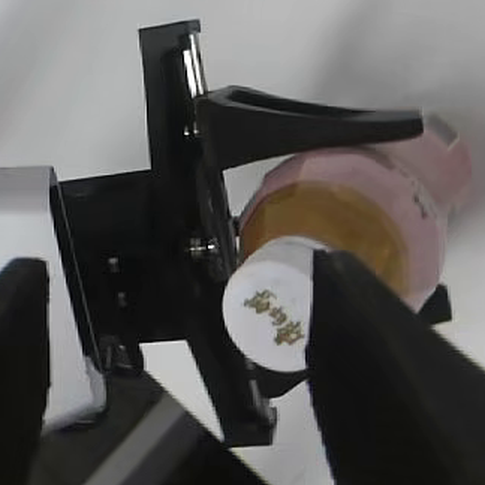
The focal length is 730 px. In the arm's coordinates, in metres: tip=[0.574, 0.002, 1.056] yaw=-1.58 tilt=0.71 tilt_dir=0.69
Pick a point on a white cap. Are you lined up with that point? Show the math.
White cap: at (268, 291)
Where the gripper would land if lowered vertically: (298, 279)
Offset right in the picture ≈ -0.007 m
Offset up in the picture ≈ -0.003 m
Picture right, in the arm's axes = (cos(yaw), sin(yaw)) = (cos(-1.58), sin(-1.58)) = (-0.009, -1.000)
Picture up, in the arm's axes = (-sin(yaw), cos(yaw)) = (1.000, -0.009)
Move = offset right · picture right + offset up · picture up = -0.007 · (-0.009, -1.000) + (-0.003) · (1.000, -0.009) = (-0.003, 0.007) m
New position = tip + move = (0.574, 0.002) + (-0.003, 0.007) = (0.571, 0.009) m
Length of the move = √((-0.003)² + 0.007²) = 0.008 m
Lined up (within 0.02 m)? 0.008 < 0.02, so yes
